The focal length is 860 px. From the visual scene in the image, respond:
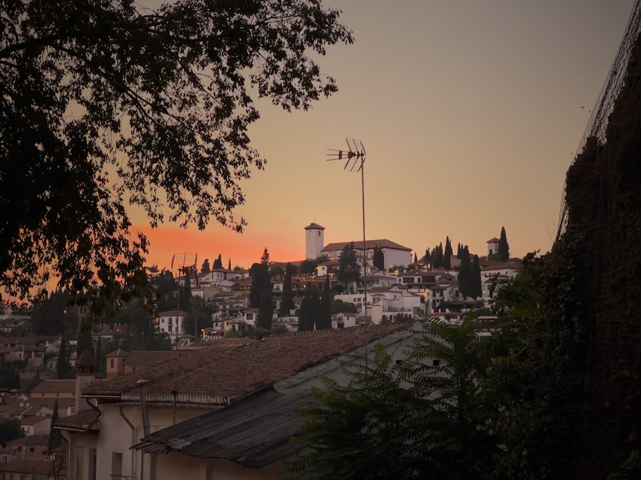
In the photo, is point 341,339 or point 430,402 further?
point 341,339

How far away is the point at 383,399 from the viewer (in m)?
9.80

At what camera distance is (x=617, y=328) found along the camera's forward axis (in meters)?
7.13

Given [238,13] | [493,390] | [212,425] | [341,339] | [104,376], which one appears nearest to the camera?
[493,390]

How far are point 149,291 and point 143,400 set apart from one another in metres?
5.48

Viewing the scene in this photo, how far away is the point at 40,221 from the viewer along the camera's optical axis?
9.90 m

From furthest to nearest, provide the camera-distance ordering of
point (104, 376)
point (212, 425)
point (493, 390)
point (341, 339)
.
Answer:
1. point (104, 376)
2. point (341, 339)
3. point (212, 425)
4. point (493, 390)

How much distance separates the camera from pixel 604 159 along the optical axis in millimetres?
7539

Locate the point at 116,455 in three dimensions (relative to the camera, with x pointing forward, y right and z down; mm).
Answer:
(18453, -4343, 4603)

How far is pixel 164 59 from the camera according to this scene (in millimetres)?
10508

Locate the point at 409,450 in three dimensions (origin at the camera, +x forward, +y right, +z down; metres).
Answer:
(9.60, 0.99, 2.34)

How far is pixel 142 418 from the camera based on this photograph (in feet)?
54.1

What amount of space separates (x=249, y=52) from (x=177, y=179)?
1.89 metres

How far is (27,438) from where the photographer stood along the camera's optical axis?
70312 mm

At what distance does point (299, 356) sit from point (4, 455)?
57.4m

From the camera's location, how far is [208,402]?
14.8m

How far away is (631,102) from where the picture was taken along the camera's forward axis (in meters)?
7.27

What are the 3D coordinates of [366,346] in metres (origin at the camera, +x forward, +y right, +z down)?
(13.32, 0.72, 1.64)

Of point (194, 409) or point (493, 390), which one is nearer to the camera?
point (493, 390)

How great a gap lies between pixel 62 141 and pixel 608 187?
6190mm

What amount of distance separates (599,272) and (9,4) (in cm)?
707

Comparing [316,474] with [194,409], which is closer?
[316,474]

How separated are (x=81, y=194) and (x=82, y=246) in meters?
0.69
